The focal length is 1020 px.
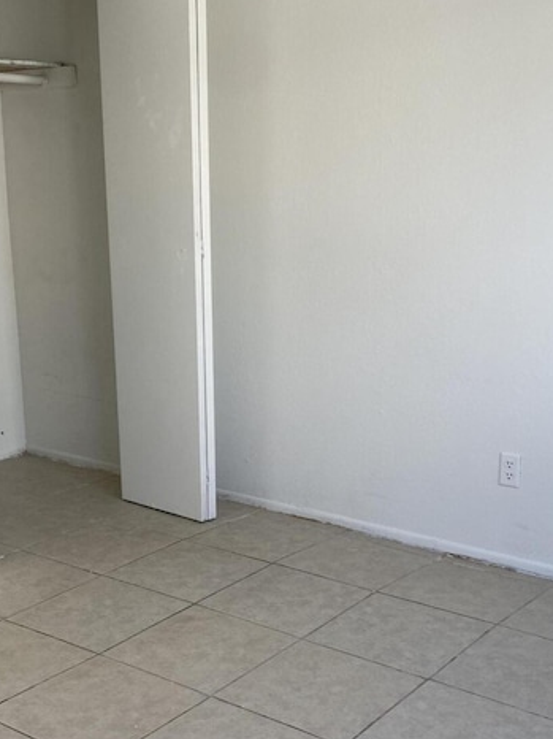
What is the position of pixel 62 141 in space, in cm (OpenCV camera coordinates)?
(-92, -96, 450)

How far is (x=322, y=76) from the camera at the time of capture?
3650mm

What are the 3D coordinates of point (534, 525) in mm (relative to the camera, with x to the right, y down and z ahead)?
(853, 516, 3341)

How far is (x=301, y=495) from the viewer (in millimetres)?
3937

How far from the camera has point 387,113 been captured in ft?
11.5

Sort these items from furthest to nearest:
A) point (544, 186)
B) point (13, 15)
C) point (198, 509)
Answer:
point (13, 15)
point (198, 509)
point (544, 186)

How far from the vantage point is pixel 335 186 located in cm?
366

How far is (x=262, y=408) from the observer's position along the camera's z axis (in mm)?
4007

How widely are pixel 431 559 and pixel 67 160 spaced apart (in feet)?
7.66

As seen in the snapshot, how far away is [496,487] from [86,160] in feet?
7.36

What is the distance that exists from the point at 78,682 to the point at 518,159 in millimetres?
2028

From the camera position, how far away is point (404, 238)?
11.5 feet

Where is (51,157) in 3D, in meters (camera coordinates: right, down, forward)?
(-0.98, -0.91, 4.55)

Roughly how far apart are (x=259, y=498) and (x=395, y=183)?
1.35 metres

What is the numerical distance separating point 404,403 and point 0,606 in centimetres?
153

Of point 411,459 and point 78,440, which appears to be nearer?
point 411,459

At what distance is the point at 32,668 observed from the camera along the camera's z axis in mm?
2685

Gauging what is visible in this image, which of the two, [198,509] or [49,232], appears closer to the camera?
[198,509]

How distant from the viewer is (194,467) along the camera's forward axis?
3.83 meters

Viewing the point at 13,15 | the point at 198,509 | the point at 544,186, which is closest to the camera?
the point at 544,186

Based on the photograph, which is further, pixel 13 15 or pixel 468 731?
pixel 13 15

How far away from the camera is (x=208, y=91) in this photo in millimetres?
3921

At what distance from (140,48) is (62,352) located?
4.91ft
